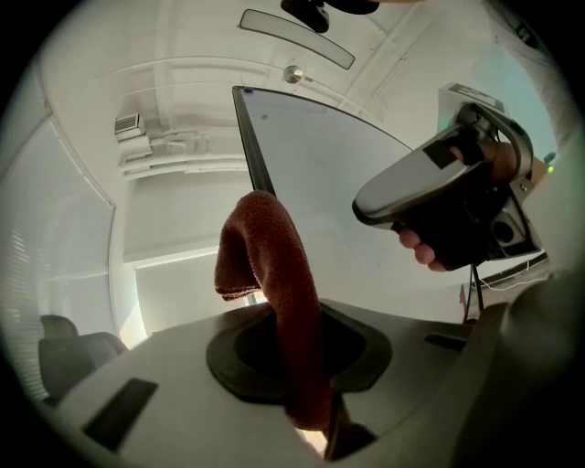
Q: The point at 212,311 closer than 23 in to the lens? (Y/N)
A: N
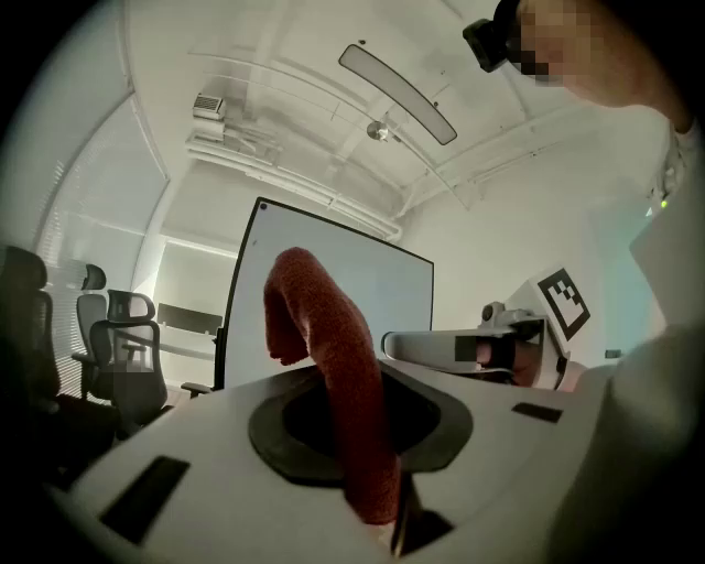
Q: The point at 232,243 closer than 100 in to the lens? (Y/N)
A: Y
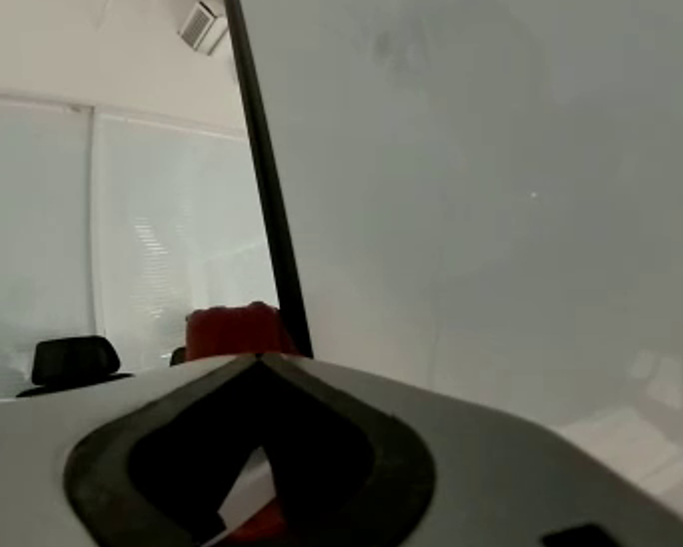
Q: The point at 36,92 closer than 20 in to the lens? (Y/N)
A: N
